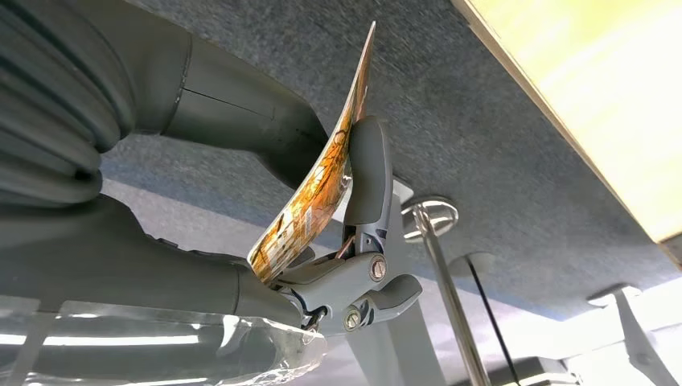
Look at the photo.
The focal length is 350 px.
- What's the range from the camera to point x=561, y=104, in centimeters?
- 24.5 centimeters
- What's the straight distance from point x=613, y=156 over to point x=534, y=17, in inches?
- 6.8 inches
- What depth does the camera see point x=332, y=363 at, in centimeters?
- 331.1 centimeters
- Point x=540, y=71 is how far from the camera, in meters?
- 0.222 meters
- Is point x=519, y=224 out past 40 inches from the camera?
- Yes
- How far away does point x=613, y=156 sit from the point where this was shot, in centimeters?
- 29.5 centimeters
